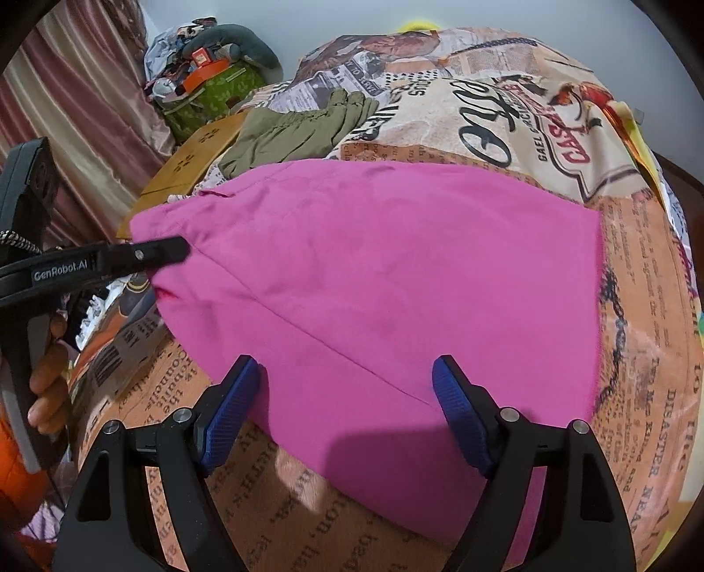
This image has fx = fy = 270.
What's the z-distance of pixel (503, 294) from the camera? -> 12.9 centimeters
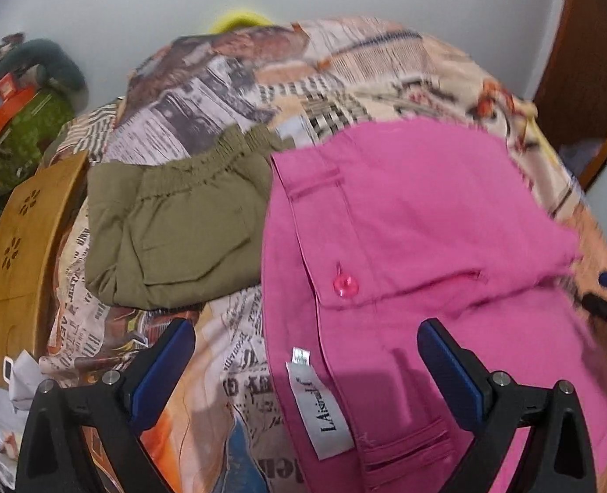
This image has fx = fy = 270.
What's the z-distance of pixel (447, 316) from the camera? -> 16.8 centimeters
